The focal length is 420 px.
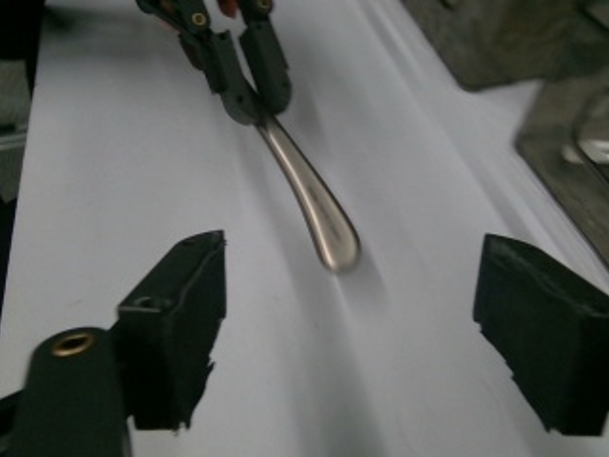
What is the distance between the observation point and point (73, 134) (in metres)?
0.246

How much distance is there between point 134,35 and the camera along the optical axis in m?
0.299

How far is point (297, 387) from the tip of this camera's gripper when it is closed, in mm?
76

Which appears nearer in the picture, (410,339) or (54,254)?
(410,339)

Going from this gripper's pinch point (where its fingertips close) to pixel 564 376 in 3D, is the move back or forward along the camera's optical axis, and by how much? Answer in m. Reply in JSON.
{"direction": "back", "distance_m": 0.043}

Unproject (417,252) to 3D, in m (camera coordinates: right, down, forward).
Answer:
(0.053, 0.011, 0.194)

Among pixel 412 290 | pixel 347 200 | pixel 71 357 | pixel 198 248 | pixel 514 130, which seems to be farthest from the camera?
pixel 514 130

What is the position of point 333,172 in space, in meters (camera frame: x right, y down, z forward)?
(0.016, -0.030, 0.222)

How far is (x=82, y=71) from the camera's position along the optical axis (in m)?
0.278

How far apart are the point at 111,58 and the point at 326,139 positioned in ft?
0.550

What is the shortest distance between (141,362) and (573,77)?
200mm

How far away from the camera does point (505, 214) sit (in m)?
0.203

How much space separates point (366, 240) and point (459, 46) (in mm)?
140

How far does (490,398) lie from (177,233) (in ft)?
0.509

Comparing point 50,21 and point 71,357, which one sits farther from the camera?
point 50,21

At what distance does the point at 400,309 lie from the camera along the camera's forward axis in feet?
0.586

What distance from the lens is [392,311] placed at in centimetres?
17.8

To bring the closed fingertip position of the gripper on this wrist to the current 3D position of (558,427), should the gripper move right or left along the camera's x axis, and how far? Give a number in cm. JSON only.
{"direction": "right", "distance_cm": 3.4}

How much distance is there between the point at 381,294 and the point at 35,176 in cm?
19.7

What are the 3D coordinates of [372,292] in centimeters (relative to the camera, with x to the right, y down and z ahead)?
(3.0, 2.8, 18.3)

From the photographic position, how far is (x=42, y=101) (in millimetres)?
263

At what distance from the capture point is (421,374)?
0.163 metres

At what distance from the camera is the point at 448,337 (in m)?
0.171

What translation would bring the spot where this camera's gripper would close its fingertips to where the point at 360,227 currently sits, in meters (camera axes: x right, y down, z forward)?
(0.017, -0.007, 0.090)

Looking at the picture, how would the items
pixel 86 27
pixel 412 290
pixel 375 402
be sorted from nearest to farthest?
1. pixel 375 402
2. pixel 412 290
3. pixel 86 27

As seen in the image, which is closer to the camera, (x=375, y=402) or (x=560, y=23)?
(x=375, y=402)
